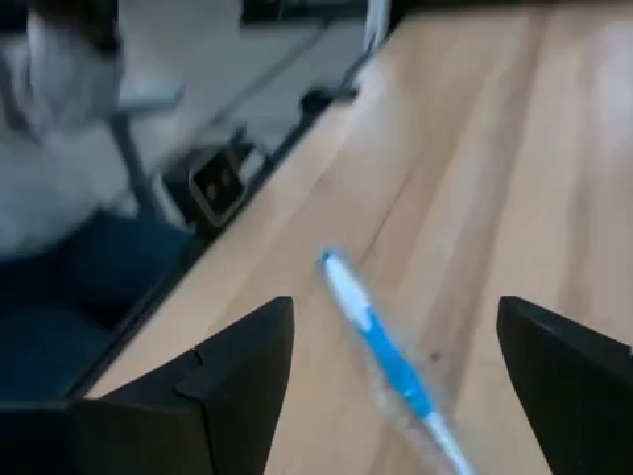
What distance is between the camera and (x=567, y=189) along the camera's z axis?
25.8 centimetres

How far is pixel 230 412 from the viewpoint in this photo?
0.068 metres

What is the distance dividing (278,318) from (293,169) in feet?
0.923

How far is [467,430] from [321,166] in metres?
0.235

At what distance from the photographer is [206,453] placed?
0.061 m

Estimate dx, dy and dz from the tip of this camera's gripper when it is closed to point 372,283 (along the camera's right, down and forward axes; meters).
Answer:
(0.012, 0.007, 0.138)

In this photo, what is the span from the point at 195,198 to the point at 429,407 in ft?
0.644

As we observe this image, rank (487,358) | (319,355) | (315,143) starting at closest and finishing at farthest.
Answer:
(487,358), (319,355), (315,143)

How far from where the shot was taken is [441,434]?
17.2 cm

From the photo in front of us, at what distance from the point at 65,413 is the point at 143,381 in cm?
3.0

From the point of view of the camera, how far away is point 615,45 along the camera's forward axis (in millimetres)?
379

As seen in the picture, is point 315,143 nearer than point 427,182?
No

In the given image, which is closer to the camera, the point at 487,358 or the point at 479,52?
the point at 487,358

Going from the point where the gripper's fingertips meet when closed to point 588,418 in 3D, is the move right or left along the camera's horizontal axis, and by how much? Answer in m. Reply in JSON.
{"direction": "right", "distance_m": 0.025}

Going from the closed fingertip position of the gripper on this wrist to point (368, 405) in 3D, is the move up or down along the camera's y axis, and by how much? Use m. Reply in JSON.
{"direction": "down", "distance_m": 0.058}

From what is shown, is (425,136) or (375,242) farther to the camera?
(425,136)

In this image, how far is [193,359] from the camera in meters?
0.073

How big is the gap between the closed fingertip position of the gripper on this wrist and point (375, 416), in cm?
10.1

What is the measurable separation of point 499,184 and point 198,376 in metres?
0.262

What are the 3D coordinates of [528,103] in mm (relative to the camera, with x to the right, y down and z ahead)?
(177, -112, 342)

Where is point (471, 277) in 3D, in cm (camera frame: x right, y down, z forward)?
(8.6, 2.2, 23.0)

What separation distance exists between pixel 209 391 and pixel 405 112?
1.190ft

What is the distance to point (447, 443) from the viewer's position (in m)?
0.169

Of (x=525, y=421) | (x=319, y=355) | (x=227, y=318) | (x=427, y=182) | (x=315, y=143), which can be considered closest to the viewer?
(x=525, y=421)

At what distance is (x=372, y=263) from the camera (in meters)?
0.258

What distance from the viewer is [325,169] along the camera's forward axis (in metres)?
0.350

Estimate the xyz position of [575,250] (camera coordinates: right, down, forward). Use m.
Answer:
(0.143, 0.007, 0.223)
